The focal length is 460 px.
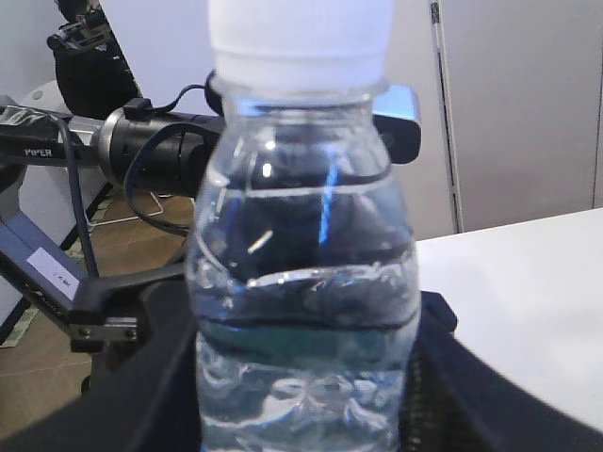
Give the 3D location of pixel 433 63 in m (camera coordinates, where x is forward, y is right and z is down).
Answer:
(0.995, 0.279, -0.307)

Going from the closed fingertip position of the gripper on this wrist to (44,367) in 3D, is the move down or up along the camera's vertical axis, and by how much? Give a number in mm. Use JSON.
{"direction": "down", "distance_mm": 602}

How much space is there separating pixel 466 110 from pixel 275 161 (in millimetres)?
1068

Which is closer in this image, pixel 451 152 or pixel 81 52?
pixel 451 152

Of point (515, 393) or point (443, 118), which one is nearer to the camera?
point (515, 393)

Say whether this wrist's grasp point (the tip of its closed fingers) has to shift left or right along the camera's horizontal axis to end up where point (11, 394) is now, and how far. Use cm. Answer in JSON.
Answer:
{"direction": "left", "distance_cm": 108.9}

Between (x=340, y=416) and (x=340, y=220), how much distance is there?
3.3cm

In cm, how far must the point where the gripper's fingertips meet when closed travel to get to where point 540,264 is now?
67.9

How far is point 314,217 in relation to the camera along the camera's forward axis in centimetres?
7.4

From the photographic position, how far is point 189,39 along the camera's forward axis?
104.8 centimetres

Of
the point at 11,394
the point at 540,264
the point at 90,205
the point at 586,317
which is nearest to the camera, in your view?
the point at 586,317

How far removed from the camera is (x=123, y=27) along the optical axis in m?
1.025

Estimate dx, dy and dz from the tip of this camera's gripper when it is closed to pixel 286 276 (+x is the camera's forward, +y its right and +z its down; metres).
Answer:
(-0.047, -0.002, -0.014)

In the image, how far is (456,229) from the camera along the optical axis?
124.0 centimetres

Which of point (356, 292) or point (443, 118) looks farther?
point (443, 118)

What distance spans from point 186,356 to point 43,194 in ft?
8.530

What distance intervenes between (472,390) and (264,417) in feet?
0.112

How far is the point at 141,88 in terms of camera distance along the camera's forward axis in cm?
109.5

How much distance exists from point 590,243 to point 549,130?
18.53 inches

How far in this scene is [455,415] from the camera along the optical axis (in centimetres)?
6.9

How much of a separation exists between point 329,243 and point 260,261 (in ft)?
0.038

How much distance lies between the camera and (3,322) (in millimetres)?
2065

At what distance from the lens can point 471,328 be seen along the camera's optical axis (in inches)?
24.93

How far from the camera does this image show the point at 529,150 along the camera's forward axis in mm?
1116

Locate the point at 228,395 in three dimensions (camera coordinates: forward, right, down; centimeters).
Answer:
(7.9, -1.3, 3.2)

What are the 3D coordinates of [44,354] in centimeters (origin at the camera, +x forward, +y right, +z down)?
(188.2, -104.5, 59.7)

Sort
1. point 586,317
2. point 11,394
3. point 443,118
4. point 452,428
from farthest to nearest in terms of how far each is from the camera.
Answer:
point 11,394
point 443,118
point 586,317
point 452,428
